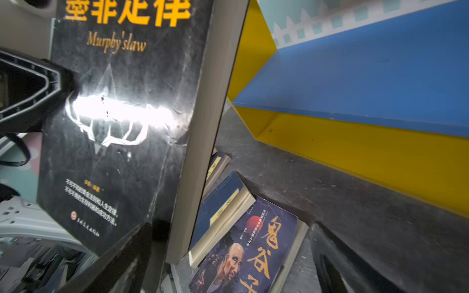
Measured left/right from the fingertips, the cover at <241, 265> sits 2.2 cm to the right.
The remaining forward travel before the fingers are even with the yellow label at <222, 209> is 19.9 cm.
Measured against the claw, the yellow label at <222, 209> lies left.
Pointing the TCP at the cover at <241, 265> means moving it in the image down.
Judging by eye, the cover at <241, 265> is 28.5 cm from the camera.
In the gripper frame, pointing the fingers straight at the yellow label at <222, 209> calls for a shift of 1.5 cm to the left and 20.4 cm down.
